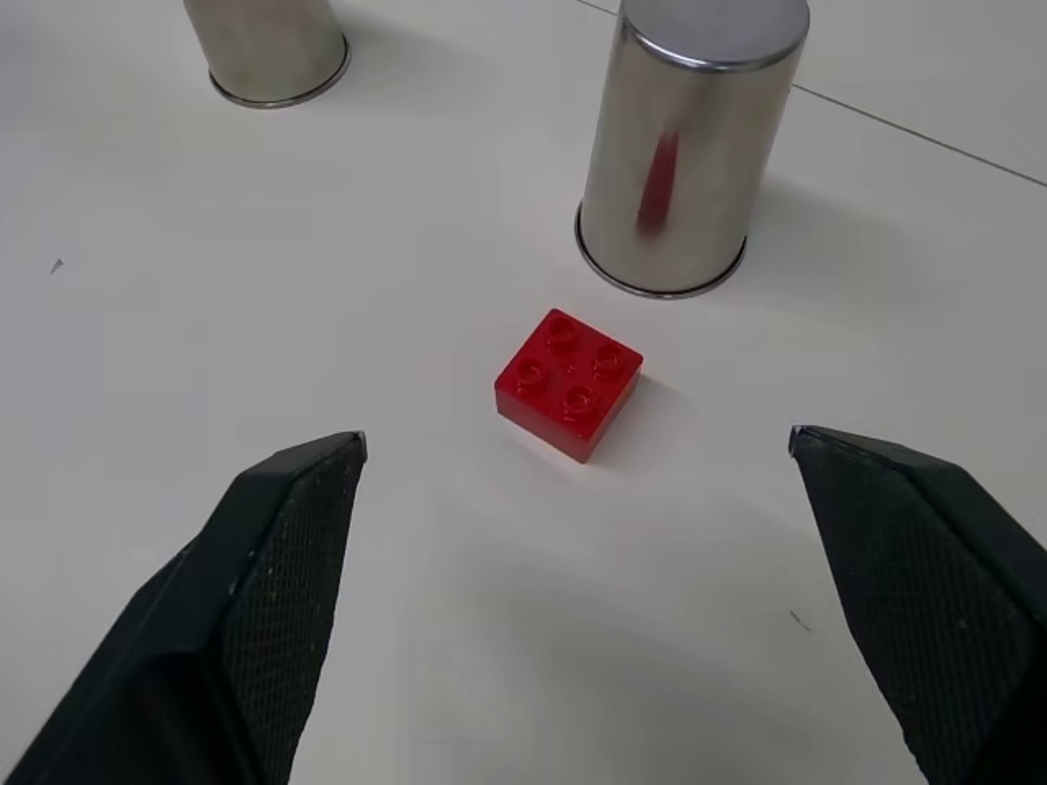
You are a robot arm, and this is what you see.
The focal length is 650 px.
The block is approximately 1.3 inches in width.
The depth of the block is 7.2 inches.
